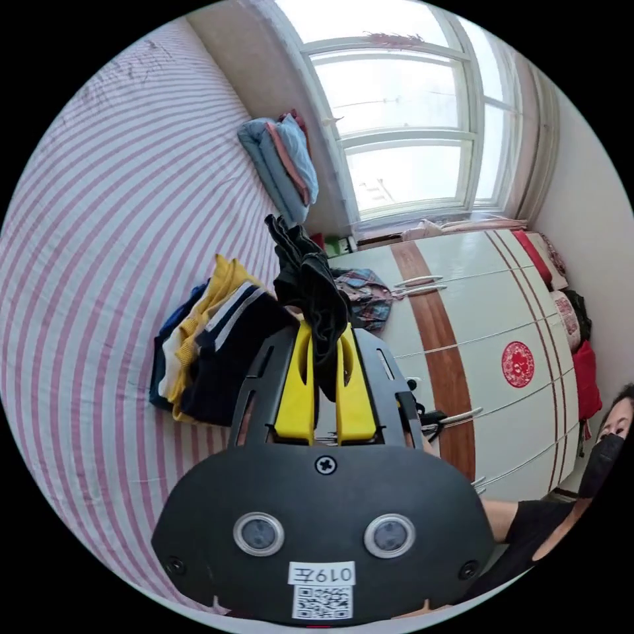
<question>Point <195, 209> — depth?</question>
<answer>Approximately 0.366 m</answer>
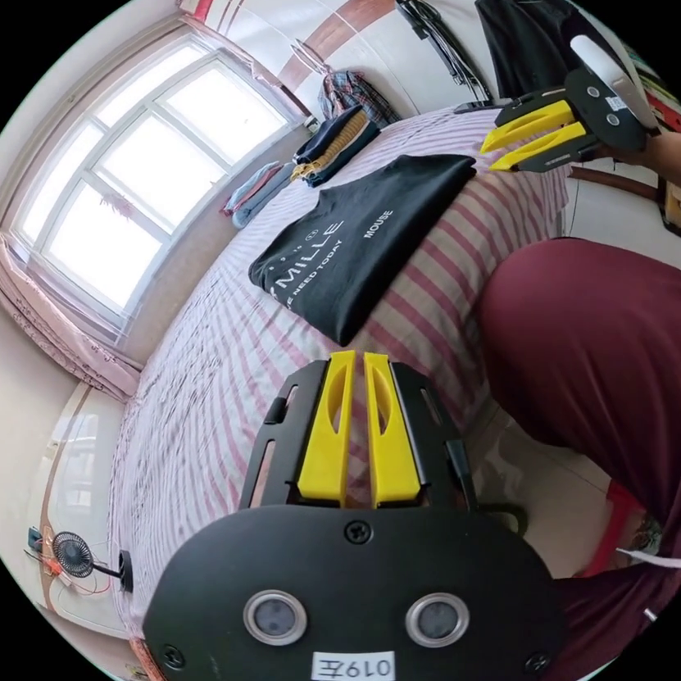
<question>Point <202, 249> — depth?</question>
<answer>Approximately 1.835 m</answer>
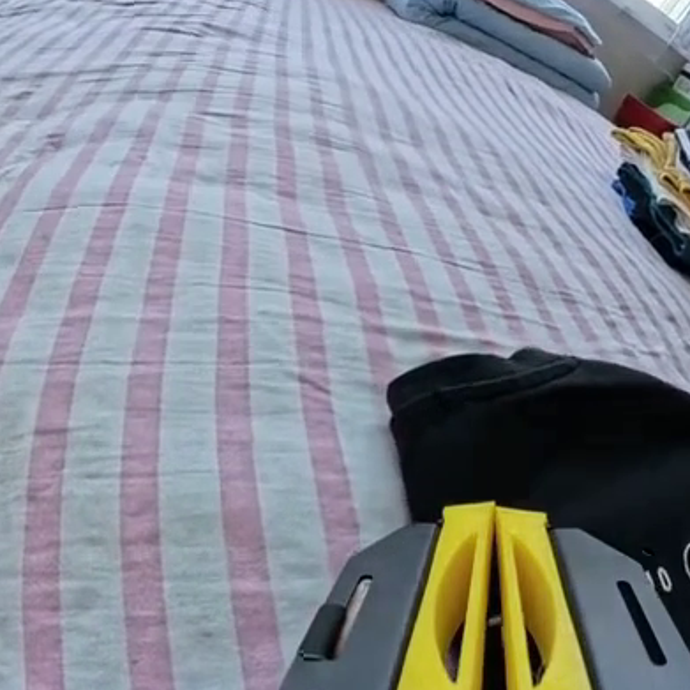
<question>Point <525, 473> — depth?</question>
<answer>Approximately 0.203 m</answer>
